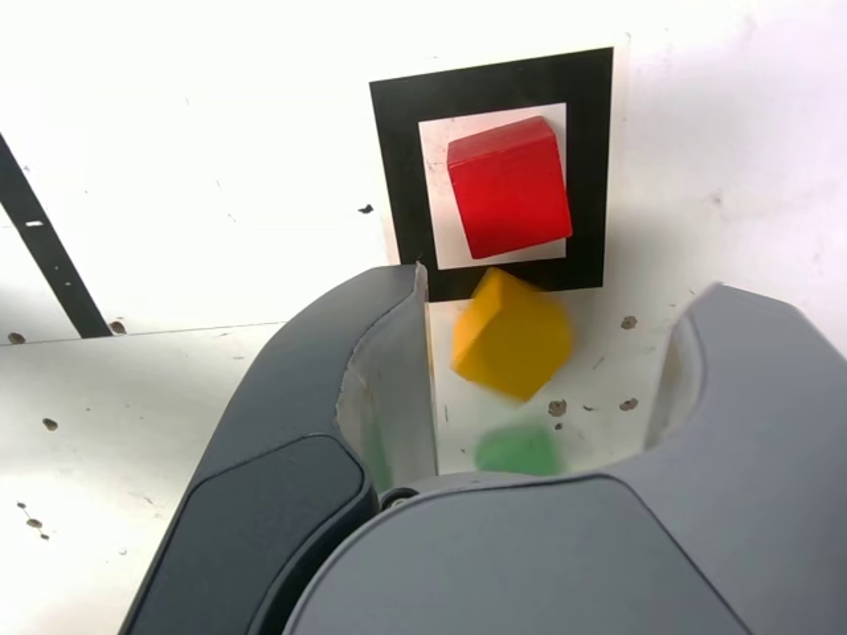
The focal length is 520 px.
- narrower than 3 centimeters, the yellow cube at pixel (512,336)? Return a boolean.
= False
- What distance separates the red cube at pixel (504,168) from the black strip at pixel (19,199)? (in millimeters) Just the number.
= 234
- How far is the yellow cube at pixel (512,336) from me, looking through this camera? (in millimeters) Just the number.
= 236
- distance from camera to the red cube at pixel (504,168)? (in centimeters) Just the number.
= 18.4
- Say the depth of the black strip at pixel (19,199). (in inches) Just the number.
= 9.8
